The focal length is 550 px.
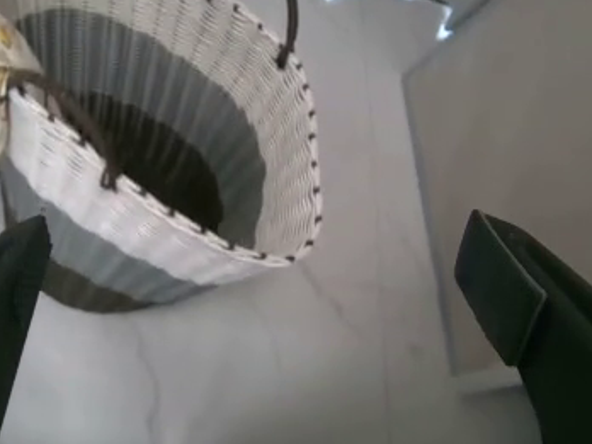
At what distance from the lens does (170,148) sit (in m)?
0.939

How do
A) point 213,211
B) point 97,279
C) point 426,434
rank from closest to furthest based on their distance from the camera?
point 97,279
point 213,211
point 426,434

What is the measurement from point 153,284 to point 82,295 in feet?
0.592

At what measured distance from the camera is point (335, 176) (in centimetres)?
127.8

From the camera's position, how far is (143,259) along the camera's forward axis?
649mm

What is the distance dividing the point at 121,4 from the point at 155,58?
93 millimetres

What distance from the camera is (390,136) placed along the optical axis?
4.628 feet

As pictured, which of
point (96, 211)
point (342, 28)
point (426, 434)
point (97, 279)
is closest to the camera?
point (96, 211)

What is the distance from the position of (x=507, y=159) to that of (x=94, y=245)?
0.874 metres

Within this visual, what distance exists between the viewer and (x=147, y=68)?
852mm

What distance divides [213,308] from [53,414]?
12.90 inches

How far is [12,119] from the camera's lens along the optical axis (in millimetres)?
534

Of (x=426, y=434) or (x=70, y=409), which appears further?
(x=426, y=434)

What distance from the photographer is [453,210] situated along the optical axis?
50.64 inches

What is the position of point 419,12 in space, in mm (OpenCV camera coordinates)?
(341, -590, 1651)

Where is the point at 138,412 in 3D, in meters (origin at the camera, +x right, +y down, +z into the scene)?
(-0.255, 0.310, 0.859)

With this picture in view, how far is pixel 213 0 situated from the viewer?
0.707m

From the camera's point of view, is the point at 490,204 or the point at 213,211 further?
the point at 490,204

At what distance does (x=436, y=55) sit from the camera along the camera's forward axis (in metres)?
1.450

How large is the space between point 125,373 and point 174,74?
1.598ft

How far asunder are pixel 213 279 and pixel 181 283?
57 mm

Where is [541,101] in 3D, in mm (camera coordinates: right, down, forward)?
(471, -234, 1162)
